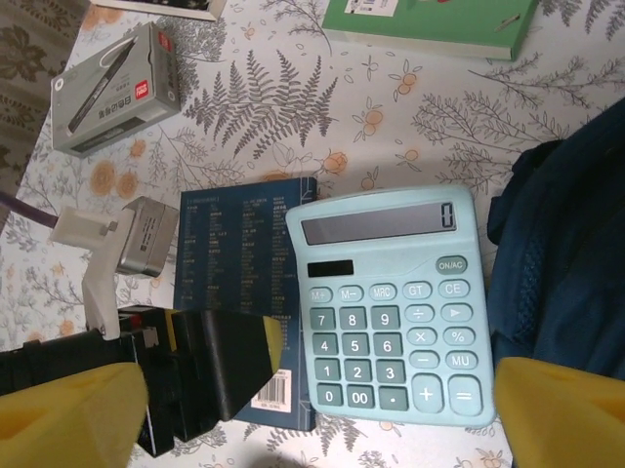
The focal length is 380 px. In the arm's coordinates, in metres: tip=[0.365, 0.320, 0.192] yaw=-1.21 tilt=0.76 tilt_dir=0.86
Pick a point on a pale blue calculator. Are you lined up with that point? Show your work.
Pale blue calculator: at (391, 303)
Where the gripper would land if lowered straight down: (423, 339)
Error right in the picture: about -0.018 m
Error up in the picture: about 0.022 m
Picture right, in the arm's axes = (cos(yaw), sin(yaw)) = (cos(-1.21), sin(-1.21)) = (0.353, -0.936)
Picture up, in the arm's axes = (-sin(yaw), cos(yaw)) = (0.936, 0.353)
Move = error right * picture right + error up * picture up = -0.018 * (0.353, -0.936) + 0.022 * (0.936, 0.353) = (0.014, 0.025) m
Target = tip + move = (0.365, 0.320) + (0.014, 0.025) = (0.379, 0.345) m
Distance to move = sqrt(0.014^2 + 0.025^2) = 0.029 m
Lined up (within 0.02 m)? 0.029 >= 0.02, so no
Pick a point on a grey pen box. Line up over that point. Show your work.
Grey pen box: at (111, 88)
Where the gripper would land if lowered straight down: (423, 339)
Error right in the picture: about -0.272 m
Error up in the picture: about 0.235 m
Picture right, in the arm's axes = (cos(yaw), sin(yaw)) = (cos(-1.21), sin(-1.21)) = (0.353, -0.936)
Picture up, in the arm's axes = (-sin(yaw), cos(yaw)) = (0.936, 0.353)
Move = error right * picture right + error up * picture up = -0.272 * (0.353, -0.936) + 0.235 * (0.936, 0.353) = (0.124, 0.338) m
Target = tip + move = (0.365, 0.320) + (0.124, 0.338) = (0.489, 0.658) m
Distance to move = sqrt(0.124^2 + 0.338^2) = 0.360 m
Lined up before the move (within 0.02 m)? 0.360 >= 0.02, so no
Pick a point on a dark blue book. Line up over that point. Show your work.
Dark blue book: at (229, 244)
Where the gripper would land if lowered straight down: (423, 339)
Error right in the picture: about -0.148 m
Error up in the picture: about 0.074 m
Picture right, in the arm's axes = (cos(yaw), sin(yaw)) = (cos(-1.21), sin(-1.21)) = (0.353, -0.936)
Picture up, in the arm's axes = (-sin(yaw), cos(yaw)) = (0.936, 0.353)
Move = error right * picture right + error up * picture up = -0.148 * (0.353, -0.936) + 0.074 * (0.936, 0.353) = (0.017, 0.165) m
Target = tip + move = (0.365, 0.320) + (0.017, 0.165) = (0.382, 0.485) m
Distance to move = sqrt(0.017^2 + 0.165^2) = 0.166 m
Lined up before the move (within 0.02 m)? 0.166 >= 0.02, so no
